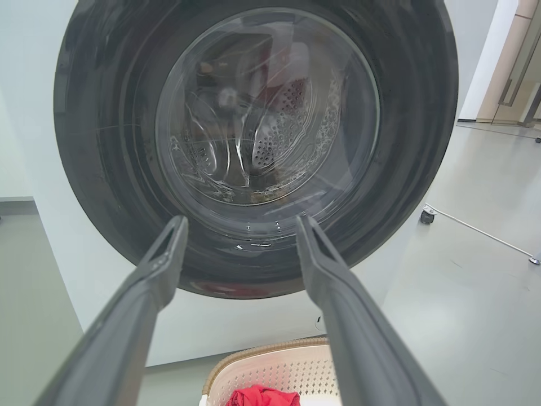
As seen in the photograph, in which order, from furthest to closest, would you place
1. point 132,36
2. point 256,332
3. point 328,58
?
1. point 256,332
2. point 328,58
3. point 132,36

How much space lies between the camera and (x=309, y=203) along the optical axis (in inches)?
16.93

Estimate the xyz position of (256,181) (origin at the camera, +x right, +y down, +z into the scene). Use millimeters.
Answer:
(-21, -31, 398)

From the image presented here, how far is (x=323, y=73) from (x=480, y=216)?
126.4cm

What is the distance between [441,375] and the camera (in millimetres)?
589

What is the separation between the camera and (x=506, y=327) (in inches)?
28.89

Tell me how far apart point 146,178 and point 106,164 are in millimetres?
45

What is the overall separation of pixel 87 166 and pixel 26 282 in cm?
59.6

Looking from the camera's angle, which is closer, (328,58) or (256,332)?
(328,58)

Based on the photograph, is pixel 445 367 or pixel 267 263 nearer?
pixel 267 263

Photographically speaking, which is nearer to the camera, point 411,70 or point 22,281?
point 411,70

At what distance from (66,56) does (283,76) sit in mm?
222

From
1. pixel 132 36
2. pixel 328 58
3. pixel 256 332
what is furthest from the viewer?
pixel 256 332

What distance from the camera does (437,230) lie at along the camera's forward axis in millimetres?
1116

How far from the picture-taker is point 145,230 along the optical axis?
0.319 meters

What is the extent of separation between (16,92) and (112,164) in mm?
113

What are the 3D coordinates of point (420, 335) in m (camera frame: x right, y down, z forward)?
(0.357, 0.318, 0.675)

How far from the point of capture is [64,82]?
22.3 cm

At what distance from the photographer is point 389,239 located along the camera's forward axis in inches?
19.94

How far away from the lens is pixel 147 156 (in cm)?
29.8

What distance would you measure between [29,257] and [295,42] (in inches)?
33.76

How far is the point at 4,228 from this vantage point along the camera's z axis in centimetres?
77.2

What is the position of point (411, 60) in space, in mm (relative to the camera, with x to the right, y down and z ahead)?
(158, -160, 328)
